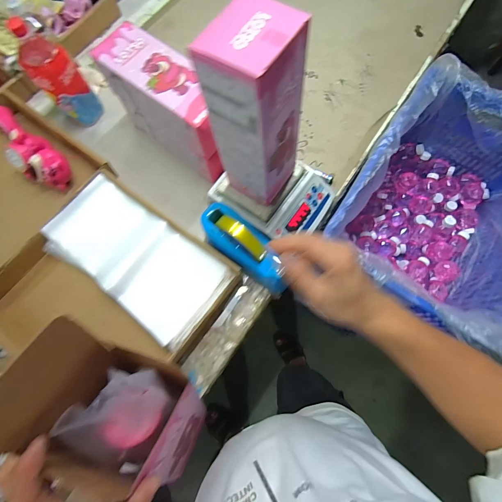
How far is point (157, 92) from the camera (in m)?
0.527
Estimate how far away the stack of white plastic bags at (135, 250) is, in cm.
57.8
